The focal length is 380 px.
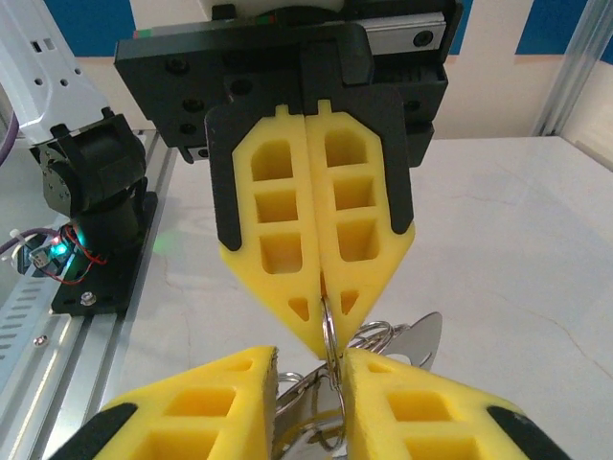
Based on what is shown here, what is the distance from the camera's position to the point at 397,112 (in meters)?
0.098

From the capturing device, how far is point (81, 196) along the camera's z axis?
334mm

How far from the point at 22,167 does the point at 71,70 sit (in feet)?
1.130

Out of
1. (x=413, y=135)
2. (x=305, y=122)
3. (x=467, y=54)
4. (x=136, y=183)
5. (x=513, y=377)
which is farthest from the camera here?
(x=467, y=54)

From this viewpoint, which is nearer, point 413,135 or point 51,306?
point 413,135

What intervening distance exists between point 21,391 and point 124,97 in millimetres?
489

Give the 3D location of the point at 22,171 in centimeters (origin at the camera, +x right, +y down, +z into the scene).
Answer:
(-42.1, -8.8, 55.6)

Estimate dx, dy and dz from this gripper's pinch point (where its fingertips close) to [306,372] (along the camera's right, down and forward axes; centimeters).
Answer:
(0.0, 8.7, 22.4)

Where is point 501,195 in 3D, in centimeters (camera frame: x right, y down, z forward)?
(28.6, -5.1, 54.4)

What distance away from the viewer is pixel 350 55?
3.94 inches

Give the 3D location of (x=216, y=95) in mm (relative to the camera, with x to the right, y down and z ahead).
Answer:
(-27, -41, 114)

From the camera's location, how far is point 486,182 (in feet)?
1.865

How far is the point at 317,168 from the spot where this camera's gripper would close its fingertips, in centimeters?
5.0

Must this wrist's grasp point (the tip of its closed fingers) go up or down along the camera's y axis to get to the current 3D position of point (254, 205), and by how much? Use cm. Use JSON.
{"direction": "up", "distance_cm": 4.0}

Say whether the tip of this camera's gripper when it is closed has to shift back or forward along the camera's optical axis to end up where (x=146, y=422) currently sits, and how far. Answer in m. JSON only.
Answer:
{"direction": "back", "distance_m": 0.034}

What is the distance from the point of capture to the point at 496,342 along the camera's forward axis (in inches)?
13.70

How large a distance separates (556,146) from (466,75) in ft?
0.677

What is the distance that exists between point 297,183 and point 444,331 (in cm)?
31.3

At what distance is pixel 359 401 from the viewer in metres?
0.067

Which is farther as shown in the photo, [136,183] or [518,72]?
[518,72]

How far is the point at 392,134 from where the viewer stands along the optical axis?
9.8cm

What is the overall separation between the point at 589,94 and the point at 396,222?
80.8cm

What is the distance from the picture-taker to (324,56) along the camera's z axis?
3.96 inches

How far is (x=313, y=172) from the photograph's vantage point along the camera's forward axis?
0.097m

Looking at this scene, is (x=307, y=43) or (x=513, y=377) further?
(x=513, y=377)

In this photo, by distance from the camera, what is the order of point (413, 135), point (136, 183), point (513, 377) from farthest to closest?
point (136, 183)
point (513, 377)
point (413, 135)

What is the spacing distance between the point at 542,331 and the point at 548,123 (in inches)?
22.10
